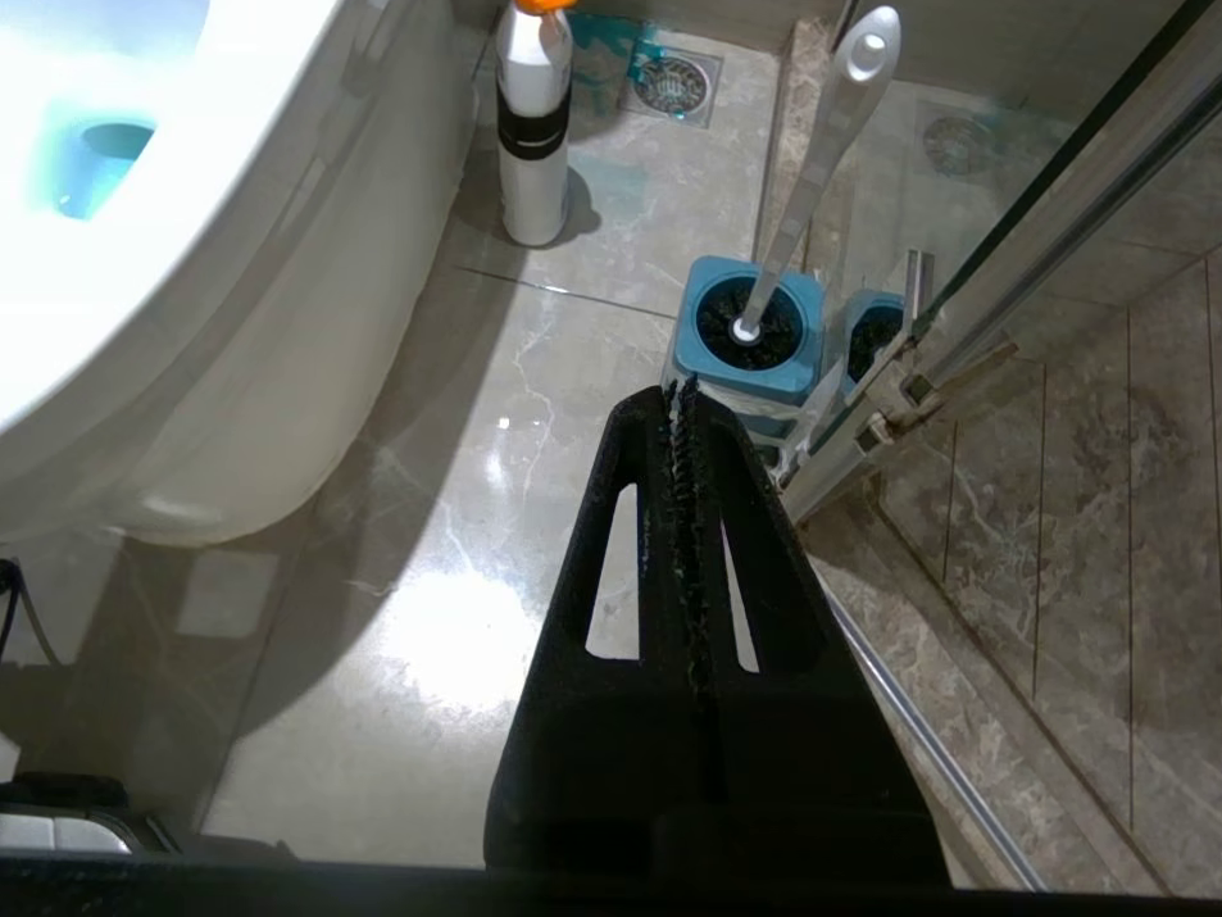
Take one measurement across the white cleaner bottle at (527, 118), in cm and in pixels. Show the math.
Real size ≈ 5.9 cm
Edge pixels: (496, 117), (569, 120)
Apparent size = √((569 - 496)² + (120 - 117)²) = 73 px
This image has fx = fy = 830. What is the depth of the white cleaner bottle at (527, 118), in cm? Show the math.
Depth = focal length × real size / apparent size = 830 × 5.9 / 73 = 67.1 cm
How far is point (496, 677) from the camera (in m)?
0.67
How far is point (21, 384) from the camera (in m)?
0.30
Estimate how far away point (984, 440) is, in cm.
75.0
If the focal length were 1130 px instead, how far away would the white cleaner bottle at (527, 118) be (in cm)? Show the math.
Depth = focal length × real size / apparent size = 1130 × 5.9 / 73 = 91.3 cm
